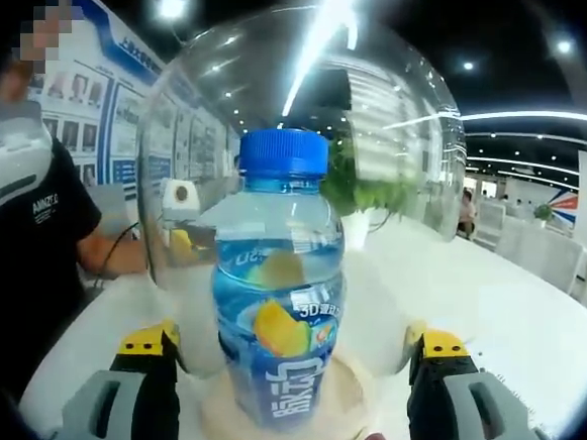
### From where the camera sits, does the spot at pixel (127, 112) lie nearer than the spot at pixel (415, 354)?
no

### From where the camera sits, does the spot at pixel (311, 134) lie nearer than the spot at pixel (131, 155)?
yes

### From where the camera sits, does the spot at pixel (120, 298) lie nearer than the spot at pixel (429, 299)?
yes

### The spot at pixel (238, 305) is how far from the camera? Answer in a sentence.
The spot at pixel (238, 305) lies at roughly 0.081 metres from the camera.

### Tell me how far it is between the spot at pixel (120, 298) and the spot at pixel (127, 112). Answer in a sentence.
A straight line from the spot at pixel (120, 298) to the spot at pixel (127, 112) would be 2.243 metres long.

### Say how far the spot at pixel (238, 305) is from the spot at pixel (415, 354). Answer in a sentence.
distance from the spot at pixel (238, 305) to the spot at pixel (415, 354) is roughly 0.084 metres

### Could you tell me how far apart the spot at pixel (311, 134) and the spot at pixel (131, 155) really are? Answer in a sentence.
The distance separating the spot at pixel (311, 134) and the spot at pixel (131, 155) is roughly 2.481 metres.

